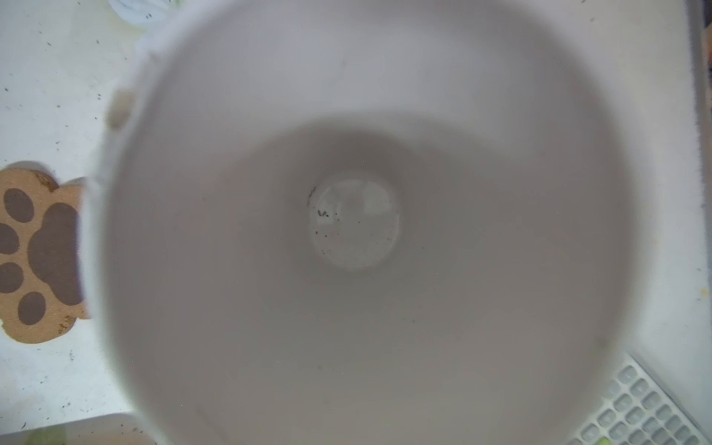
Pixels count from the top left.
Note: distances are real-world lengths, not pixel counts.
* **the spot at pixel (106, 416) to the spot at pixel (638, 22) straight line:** 0.46 m.
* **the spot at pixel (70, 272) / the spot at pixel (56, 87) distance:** 0.12 m.
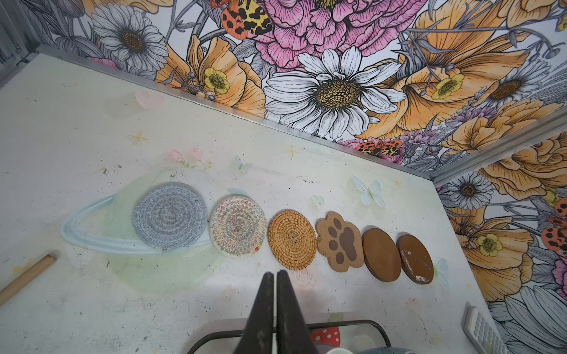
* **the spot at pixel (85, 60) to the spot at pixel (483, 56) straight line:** 0.83 m.
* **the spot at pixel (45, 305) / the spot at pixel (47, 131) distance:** 0.24 m.
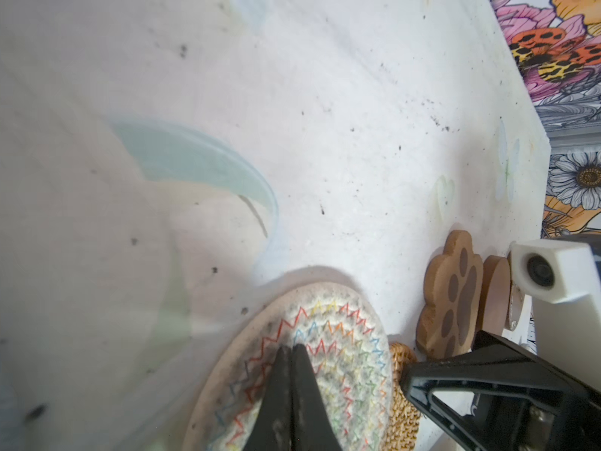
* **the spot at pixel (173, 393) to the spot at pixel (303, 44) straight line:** 0.12 m.
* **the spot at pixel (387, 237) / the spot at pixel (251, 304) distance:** 0.09 m.
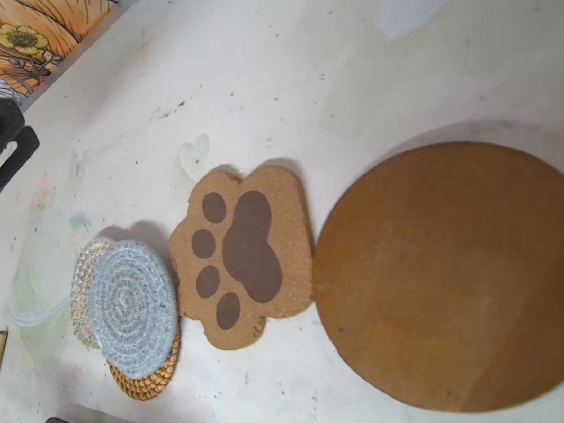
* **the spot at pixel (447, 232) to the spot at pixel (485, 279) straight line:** 0.02 m.
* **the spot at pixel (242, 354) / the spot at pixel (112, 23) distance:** 0.36 m.
